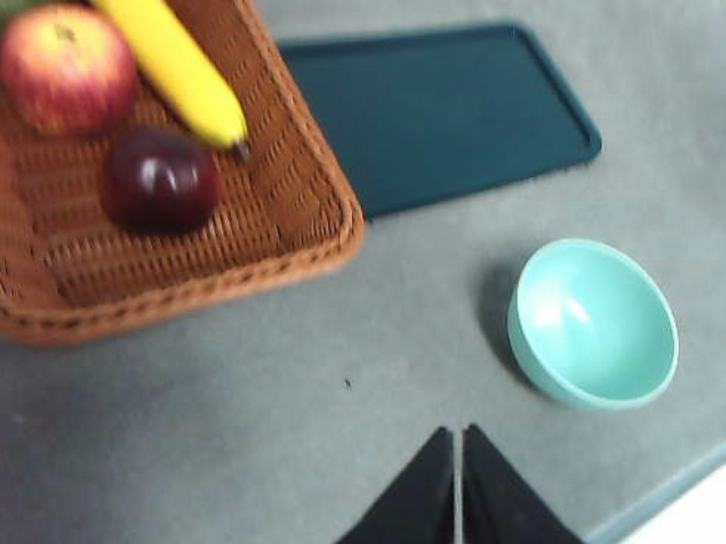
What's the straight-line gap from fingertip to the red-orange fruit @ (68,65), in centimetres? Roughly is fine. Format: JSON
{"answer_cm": 35}
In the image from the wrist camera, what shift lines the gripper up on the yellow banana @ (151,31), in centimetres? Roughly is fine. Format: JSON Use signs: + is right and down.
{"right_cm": -19, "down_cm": -7}
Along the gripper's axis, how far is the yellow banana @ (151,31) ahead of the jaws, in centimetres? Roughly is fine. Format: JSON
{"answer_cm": 34}
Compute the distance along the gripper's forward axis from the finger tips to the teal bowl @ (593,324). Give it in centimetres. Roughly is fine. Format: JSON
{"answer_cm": 35}
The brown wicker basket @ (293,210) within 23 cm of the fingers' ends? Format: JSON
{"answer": false}
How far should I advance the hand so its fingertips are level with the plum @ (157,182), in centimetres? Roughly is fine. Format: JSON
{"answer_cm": 25}
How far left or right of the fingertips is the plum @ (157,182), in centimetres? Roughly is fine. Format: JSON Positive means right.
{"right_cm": -16}
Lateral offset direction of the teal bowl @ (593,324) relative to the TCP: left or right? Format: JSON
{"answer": "right"}
